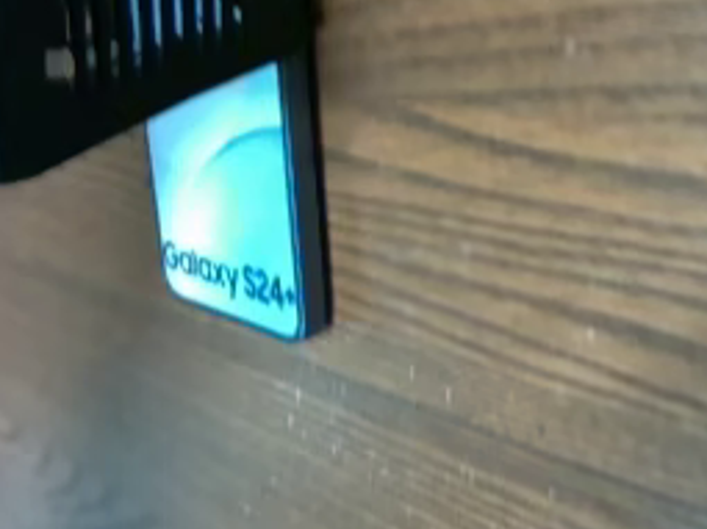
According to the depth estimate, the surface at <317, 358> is ten inches from the camera.
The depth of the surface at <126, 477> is fifteen inches.
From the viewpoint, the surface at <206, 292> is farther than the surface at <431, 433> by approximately two inches.
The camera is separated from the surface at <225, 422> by twelve inches.
